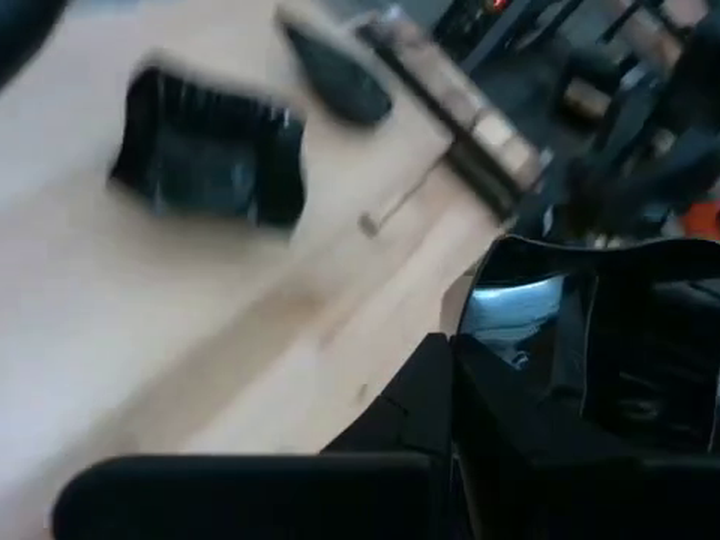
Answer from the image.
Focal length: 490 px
The point at <330, 417> has a depth from the camera of 40.4 cm.
The difference in camera distance, the point at <260, 51> minus the point at <30, 140>, is 10.5 cm.
The scene depth at the point at <678, 272> is 11.5 cm.
Going straight from the point at <270, 389> to the point at <678, 272> covers 33.1 cm.
